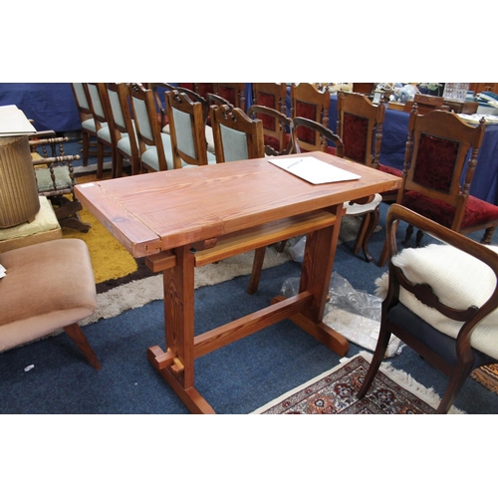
[INFO] nearer the camera, the carved wooden chair located at x=238, y=148 or the wooden table top: The wooden table top.
[INFO] estimated depth of the white paper on table: 2.10 m.
[INFO] the wooden table foot located at x=320, y=332 z distance from camera: 2.43 m.
